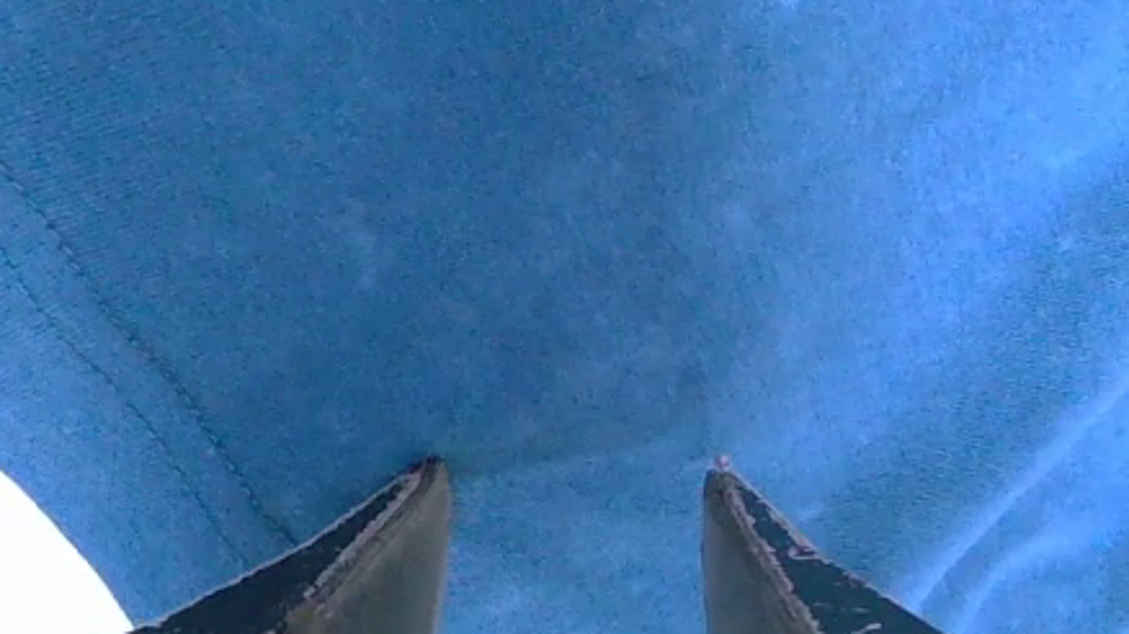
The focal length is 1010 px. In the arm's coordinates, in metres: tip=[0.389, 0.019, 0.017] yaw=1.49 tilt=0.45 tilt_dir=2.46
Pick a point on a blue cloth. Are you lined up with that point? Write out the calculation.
Blue cloth: pixel (918, 130)
Going straight down, the gripper lands at: (558, 460)
Gap right in the picture ≈ 0.052 m
Gap up in the picture ≈ 0.049 m
Picture right, in the arm's axes = (cos(yaw), sin(yaw)) = (cos(1.49), sin(1.49)) = (0.081, 0.997)
Picture up, in the arm's axes = (-sin(yaw), cos(yaw)) = (-0.997, 0.081)
Move = gap right · picture right + gap up · picture up = 0.052 · (0.081, 0.997) + 0.049 · (-0.997, 0.081) = (-0.045, 0.056) m
Goal = tip + move = (0.389, 0.019) + (-0.045, 0.056) = (0.344, 0.075) m
Distance to move = √((-0.045)² + 0.056²) = 0.072 m
Lined up (within 0.02 m)? 0.072 ≥ 0.02, so no
